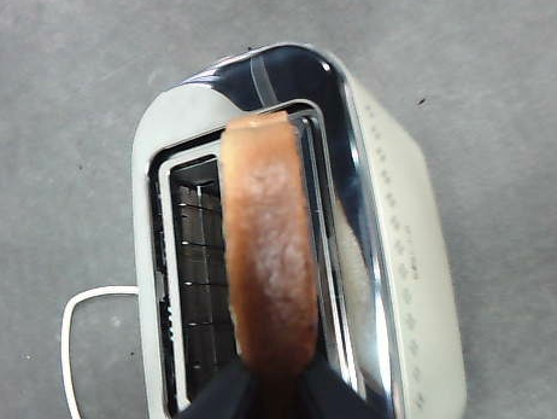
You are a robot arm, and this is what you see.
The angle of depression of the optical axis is 59°.
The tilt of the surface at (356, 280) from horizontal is 7°.
